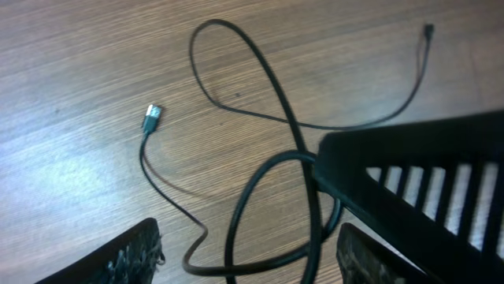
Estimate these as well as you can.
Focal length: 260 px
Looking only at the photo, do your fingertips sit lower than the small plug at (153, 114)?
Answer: Yes.
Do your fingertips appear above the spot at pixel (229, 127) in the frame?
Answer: No.
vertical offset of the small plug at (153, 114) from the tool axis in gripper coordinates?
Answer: The gripper should go 1.1 in down.
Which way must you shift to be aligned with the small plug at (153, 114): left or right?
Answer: From what I can see, left.
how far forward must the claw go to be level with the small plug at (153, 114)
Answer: Roughly 8.1 in.
